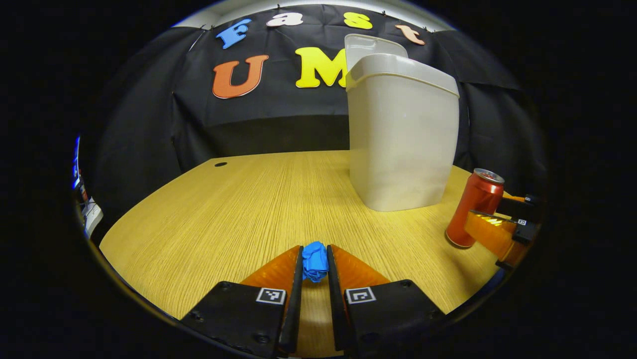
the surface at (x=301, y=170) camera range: 17 in
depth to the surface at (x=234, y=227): 8 in
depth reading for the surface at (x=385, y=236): 7 in
